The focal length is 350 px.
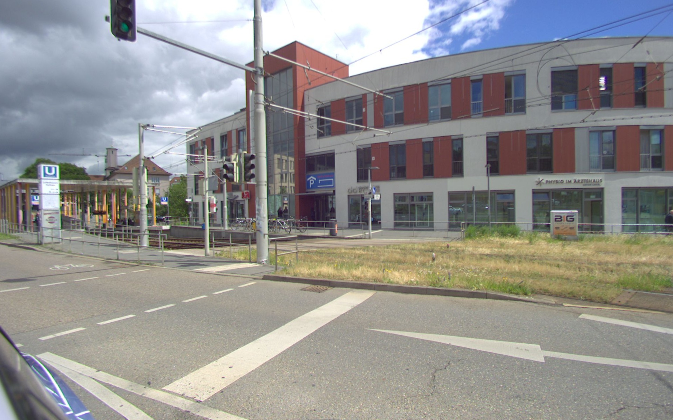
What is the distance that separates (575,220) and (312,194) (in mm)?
18308

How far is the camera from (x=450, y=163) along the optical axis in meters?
25.0

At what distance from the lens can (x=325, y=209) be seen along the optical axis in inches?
1478

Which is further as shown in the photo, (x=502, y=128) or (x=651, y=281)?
(x=502, y=128)

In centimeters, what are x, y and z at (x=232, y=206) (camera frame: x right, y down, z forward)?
(-1155, -30, 4089)

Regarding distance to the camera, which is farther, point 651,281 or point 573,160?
point 573,160

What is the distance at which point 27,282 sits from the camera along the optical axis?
8.06m

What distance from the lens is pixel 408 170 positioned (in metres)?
26.2

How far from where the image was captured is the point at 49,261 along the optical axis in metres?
12.2

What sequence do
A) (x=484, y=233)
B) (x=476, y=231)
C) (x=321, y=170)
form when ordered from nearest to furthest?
(x=476, y=231) < (x=484, y=233) < (x=321, y=170)

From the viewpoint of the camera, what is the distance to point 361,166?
2842 centimetres

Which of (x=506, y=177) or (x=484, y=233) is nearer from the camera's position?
(x=484, y=233)

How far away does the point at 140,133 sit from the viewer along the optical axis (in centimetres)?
1716

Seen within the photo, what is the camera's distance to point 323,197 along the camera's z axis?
33.5 meters

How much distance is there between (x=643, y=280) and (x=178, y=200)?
70450mm

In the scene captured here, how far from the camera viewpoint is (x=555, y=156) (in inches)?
909

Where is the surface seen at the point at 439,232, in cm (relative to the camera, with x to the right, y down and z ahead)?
(757, 162, 2460)

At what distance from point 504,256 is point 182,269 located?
9.99m

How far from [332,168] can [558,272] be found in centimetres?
2311

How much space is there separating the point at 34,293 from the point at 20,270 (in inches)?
182

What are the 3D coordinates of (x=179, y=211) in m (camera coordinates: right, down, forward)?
(-28.46, 0.49, 65.68)

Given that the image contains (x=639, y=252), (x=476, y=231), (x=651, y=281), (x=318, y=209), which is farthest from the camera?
(x=318, y=209)

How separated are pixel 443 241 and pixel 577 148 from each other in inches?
497
